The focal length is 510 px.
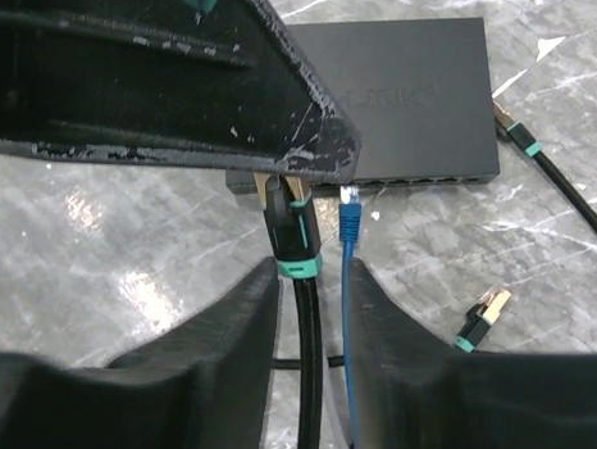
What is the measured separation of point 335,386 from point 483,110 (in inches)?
7.20

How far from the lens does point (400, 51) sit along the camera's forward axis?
297mm

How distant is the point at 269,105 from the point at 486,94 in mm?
218

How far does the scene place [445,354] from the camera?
78mm

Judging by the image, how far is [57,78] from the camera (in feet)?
0.333

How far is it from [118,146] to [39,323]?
252 mm

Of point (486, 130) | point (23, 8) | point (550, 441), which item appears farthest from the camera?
point (486, 130)

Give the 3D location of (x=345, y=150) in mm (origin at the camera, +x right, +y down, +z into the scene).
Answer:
(11, -18, 121)

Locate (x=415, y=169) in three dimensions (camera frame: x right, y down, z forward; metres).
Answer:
(0.068, -0.031, 0.286)

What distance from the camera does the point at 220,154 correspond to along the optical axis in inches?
4.44

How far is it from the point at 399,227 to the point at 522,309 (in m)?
0.088

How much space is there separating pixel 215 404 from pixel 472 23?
11.57 inches

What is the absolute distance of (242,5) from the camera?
0.104 metres

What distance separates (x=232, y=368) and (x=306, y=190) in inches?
2.47

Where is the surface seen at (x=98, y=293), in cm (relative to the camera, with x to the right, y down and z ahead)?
(-12.1, 4.1, 31.3)

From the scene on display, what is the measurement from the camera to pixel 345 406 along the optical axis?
292 millimetres

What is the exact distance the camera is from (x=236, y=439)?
8.4 cm

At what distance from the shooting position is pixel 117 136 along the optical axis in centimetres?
10.6

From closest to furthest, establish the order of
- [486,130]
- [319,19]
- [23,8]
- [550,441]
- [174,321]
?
[550,441] → [23,8] → [486,130] → [174,321] → [319,19]

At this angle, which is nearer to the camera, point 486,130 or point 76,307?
point 486,130

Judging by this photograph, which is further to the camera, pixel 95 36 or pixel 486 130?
pixel 486 130

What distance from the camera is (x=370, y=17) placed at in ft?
1.078

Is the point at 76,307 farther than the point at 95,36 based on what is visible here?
Yes
